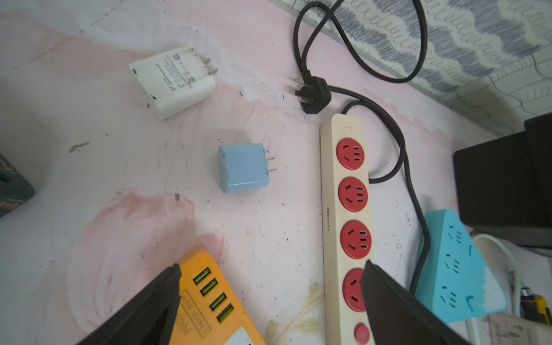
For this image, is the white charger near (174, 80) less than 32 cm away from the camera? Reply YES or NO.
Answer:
YES
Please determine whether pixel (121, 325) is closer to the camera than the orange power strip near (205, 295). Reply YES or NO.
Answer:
YES
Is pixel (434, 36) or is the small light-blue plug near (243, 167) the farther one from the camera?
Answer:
pixel (434, 36)
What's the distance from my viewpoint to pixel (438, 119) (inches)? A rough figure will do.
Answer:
16 in
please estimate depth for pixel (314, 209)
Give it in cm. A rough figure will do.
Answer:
23 cm
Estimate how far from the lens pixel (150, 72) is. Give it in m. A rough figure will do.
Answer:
0.16 m
